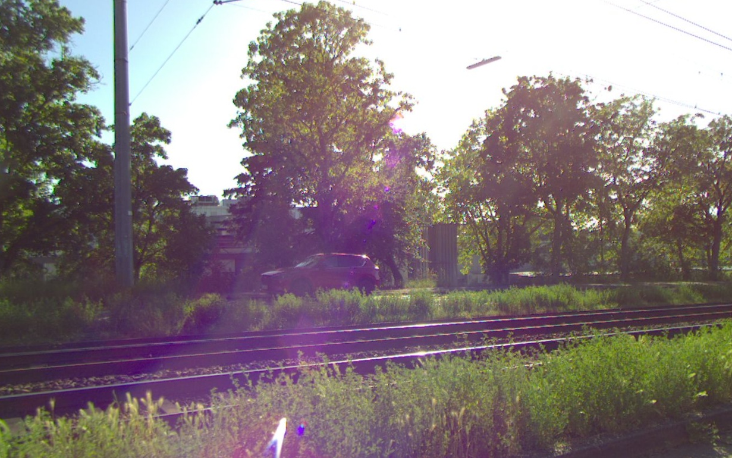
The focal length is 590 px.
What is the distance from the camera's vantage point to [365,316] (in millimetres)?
12727

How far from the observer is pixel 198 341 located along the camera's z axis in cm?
1032

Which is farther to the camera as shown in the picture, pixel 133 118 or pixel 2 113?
pixel 133 118

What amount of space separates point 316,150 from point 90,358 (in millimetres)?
18275

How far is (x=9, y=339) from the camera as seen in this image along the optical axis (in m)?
9.14

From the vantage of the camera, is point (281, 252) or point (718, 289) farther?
point (281, 252)

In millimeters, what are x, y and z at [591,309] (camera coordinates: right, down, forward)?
(6427, 2206, 16737)

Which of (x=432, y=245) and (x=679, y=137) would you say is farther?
(x=432, y=245)

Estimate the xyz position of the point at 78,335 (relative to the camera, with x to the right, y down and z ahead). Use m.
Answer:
(-4.77, 1.69, 9.57)

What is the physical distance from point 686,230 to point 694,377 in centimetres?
4957

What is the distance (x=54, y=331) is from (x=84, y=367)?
1.65 m

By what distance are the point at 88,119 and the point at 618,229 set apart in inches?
1526

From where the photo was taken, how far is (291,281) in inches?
790

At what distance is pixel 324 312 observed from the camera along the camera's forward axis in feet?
40.9

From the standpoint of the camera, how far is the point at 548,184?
123 ft

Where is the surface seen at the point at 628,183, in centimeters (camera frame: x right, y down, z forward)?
(1682, -277, 3791)

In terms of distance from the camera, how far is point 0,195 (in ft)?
66.0

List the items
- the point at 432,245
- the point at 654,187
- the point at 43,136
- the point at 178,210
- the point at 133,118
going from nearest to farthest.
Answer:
the point at 43,136 < the point at 133,118 < the point at 178,210 < the point at 654,187 < the point at 432,245

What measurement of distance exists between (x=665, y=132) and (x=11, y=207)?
1452 inches

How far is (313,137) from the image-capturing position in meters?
28.1

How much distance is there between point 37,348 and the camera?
29.1 ft

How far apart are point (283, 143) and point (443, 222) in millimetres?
23467

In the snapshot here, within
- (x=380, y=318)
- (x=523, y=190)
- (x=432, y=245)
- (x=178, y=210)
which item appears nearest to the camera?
(x=380, y=318)
